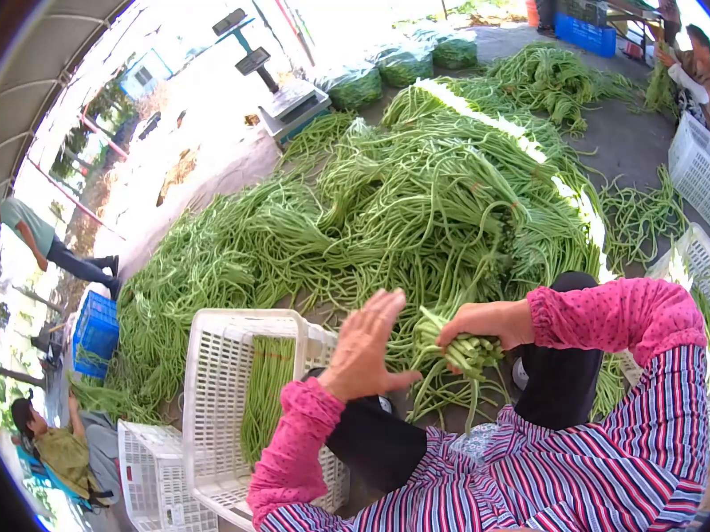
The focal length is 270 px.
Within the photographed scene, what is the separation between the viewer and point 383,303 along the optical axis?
0.342 metres

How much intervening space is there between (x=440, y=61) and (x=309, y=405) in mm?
2005

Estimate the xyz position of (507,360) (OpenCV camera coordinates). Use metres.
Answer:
(0.417, 0.262, 0.633)

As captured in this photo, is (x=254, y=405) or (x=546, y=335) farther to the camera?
(x=254, y=405)

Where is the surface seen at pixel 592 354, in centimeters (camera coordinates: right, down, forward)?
(36.3, 13.9, 28.4)

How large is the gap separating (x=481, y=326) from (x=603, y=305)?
14.8 centimetres

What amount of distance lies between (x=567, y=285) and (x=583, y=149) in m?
0.962

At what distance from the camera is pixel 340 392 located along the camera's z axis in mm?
317

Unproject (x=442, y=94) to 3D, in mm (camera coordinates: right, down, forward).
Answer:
(374, -759, 981)

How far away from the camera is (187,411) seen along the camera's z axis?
609mm

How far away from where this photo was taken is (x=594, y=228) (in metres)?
0.600

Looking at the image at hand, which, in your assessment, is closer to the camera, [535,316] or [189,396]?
[535,316]

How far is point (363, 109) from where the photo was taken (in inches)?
57.99

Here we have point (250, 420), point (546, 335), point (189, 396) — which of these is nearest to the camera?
point (546, 335)

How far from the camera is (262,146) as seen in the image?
1.653 metres

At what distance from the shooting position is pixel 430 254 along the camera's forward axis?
0.756 metres

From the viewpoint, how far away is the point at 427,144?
2.530 feet

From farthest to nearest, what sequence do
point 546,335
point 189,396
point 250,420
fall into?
point 250,420
point 189,396
point 546,335

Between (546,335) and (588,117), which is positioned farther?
(588,117)

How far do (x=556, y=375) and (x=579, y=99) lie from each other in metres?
1.454

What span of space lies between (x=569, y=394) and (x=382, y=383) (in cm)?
31.1

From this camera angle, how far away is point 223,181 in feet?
5.281

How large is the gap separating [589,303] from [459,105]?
102.9cm
